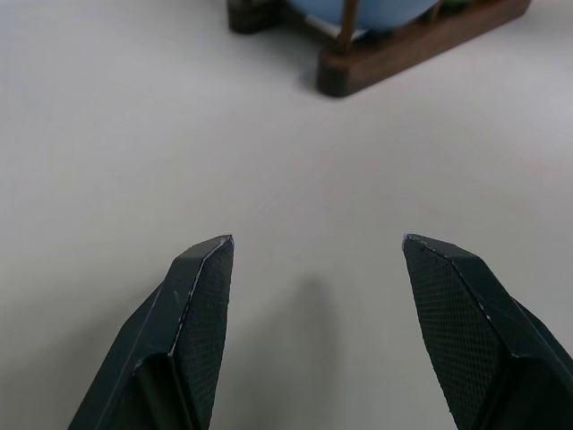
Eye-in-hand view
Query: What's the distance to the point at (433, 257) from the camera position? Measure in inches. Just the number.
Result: 3.3
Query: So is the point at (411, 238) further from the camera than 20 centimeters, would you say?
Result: nope
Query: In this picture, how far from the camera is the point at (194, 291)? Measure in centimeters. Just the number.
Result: 7.0
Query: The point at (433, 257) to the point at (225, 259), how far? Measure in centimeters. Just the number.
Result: 5.5
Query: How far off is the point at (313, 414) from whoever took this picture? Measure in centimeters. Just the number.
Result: 9.5
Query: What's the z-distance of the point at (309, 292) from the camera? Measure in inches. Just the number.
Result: 4.8
